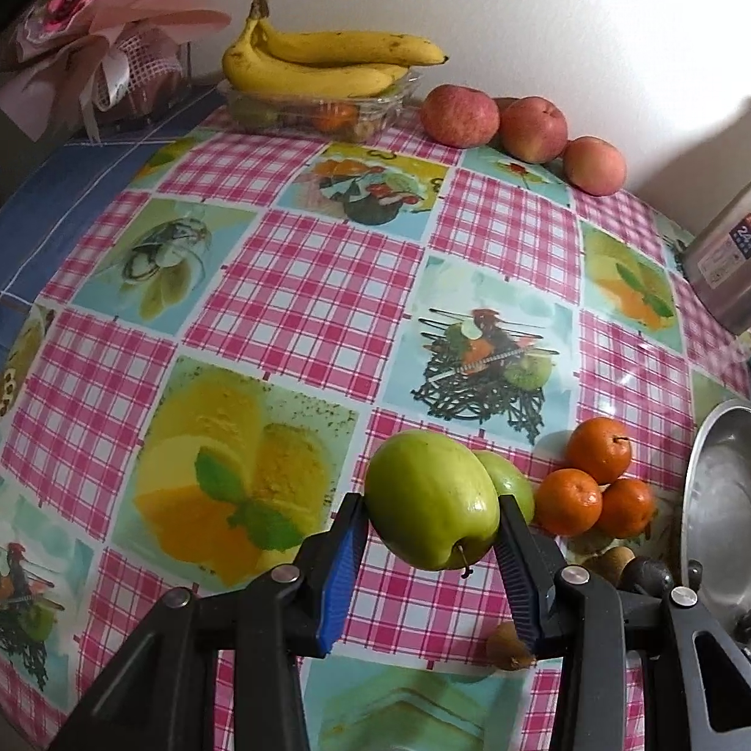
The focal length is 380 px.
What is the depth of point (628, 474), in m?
0.224
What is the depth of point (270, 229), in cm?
23.1
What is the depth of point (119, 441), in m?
0.160
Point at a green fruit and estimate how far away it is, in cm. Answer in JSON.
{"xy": [430, 496], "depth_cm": 9.7}
